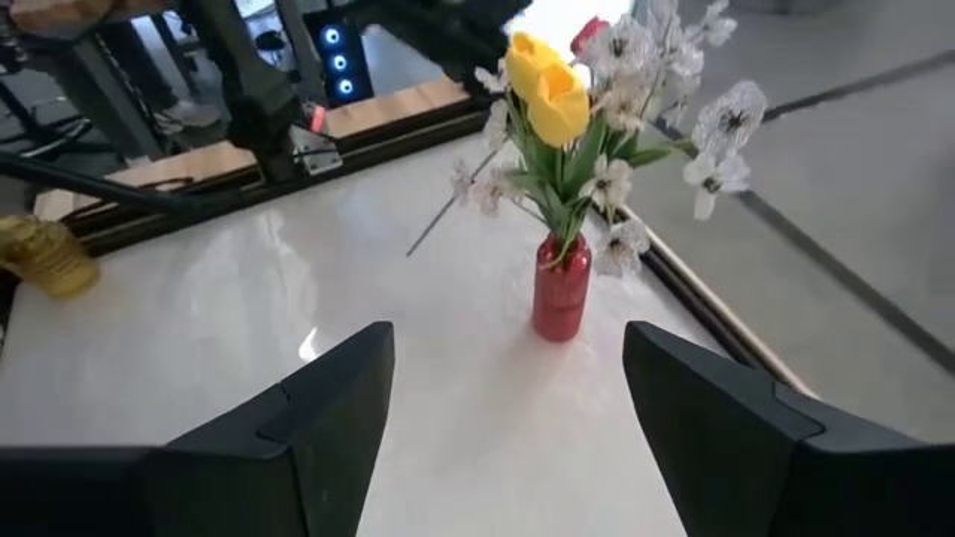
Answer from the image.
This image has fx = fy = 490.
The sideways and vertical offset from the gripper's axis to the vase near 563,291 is 7.2cm right and 13.0cm down.
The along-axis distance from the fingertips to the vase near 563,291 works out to 32.4cm.
